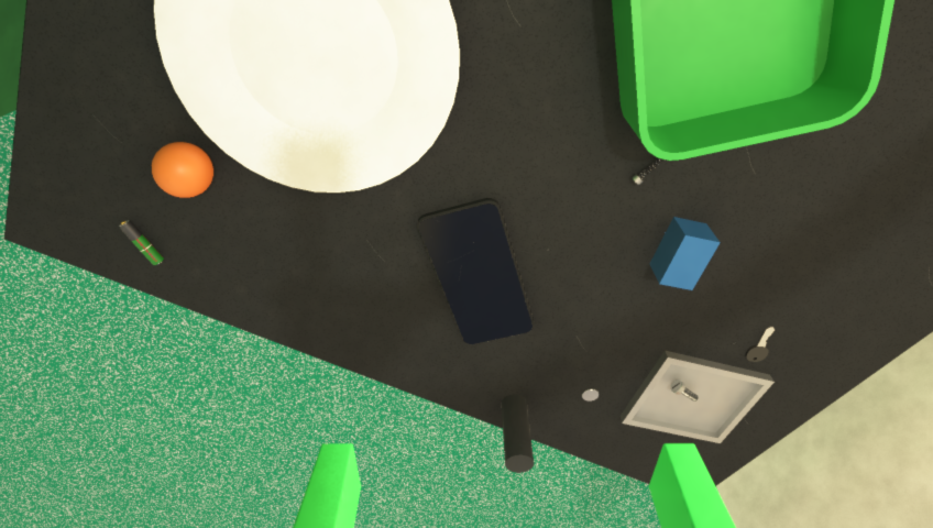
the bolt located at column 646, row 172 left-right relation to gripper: right
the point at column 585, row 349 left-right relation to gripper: right
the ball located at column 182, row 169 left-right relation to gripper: left
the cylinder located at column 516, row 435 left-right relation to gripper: right
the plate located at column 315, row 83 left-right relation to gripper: left
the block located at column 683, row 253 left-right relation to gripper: right
